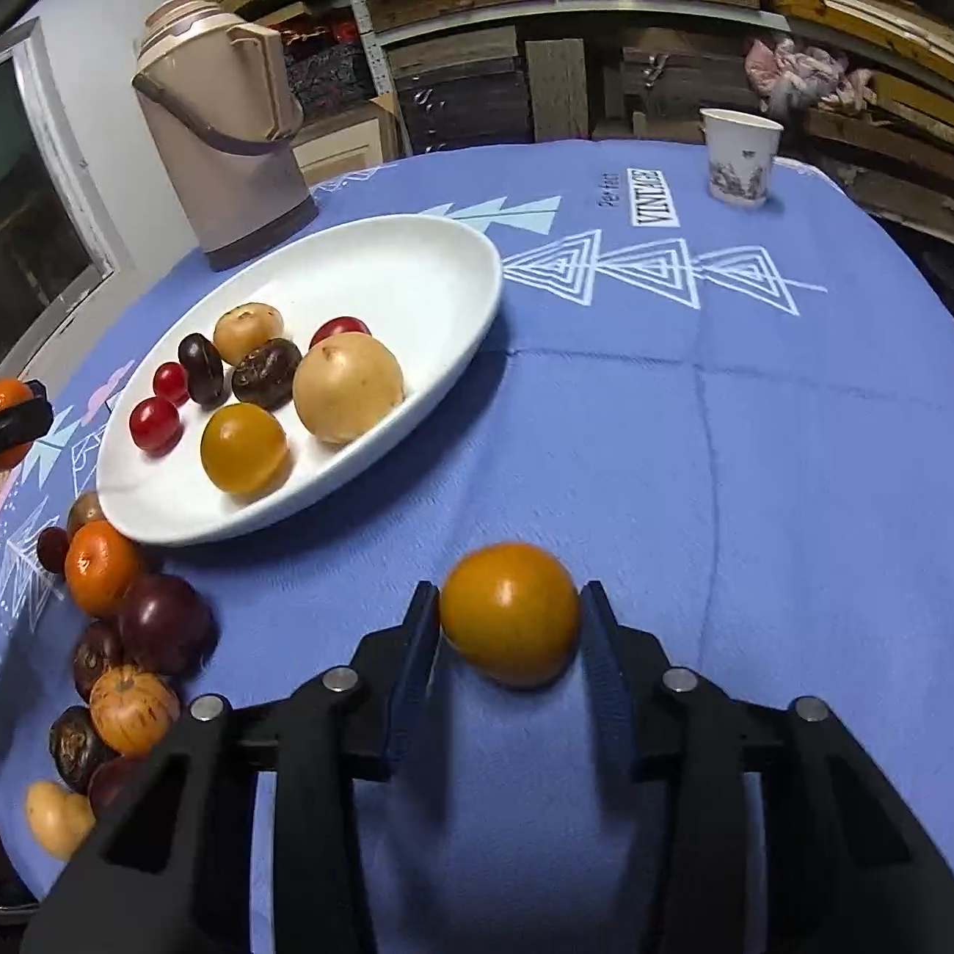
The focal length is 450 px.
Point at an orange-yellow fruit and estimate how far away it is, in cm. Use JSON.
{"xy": [506, 601], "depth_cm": 10.6}
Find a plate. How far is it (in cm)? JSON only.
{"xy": [421, 279], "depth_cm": 24.9}
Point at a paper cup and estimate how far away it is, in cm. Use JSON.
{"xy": [743, 144], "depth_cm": 25.0}
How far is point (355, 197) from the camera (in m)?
0.444
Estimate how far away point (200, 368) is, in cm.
20.0
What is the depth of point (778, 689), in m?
0.107
